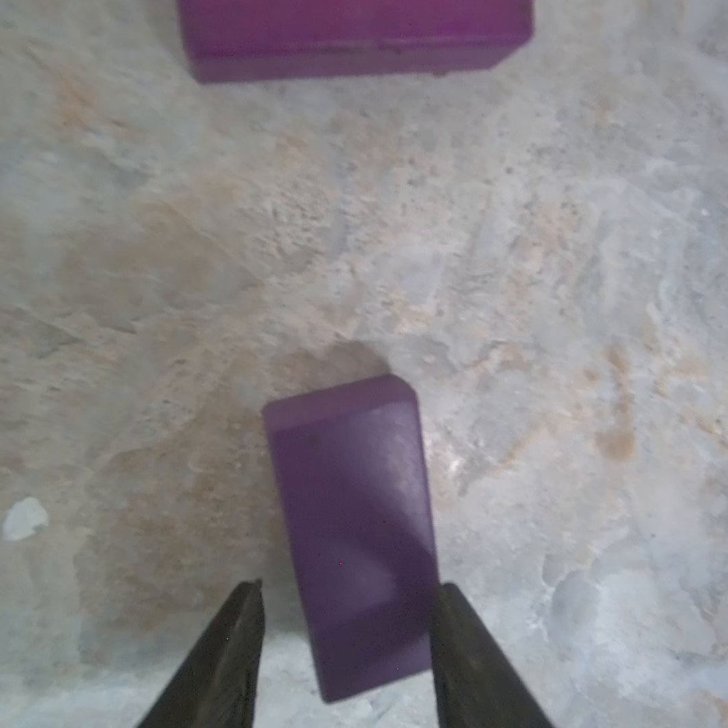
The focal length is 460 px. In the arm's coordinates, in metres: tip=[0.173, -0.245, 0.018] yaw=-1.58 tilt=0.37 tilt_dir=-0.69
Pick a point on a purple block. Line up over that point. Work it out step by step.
Purple block: pixel (355, 474)
Spot straight below the gripper: (349, 599)
Gap right in the image ≈ 0.000 m
Gap up in the image ≈ 0.029 m
Image right, in the arm's axes = (cos(yaw), sin(yaw)) = (cos(-1.58), sin(-1.58)) = (-0.009, -1.000)
Image up, in the arm's axes = (-sin(yaw), cos(yaw)) = (1.000, -0.009)
Move = gap right × image right + gap up × image up = 0.000 × (-0.009, -1.000) + 0.029 × (1.000, -0.009) = (0.029, 0.000) m
Target = tip + move = (0.173, -0.245) + (0.029, 0.000) = (0.202, -0.245) m
Distance to move = √(0.029² + 0.000²) = 0.029 m
Lined up before the move (within 0.02 m)? 0.029 ≥ 0.02, so no
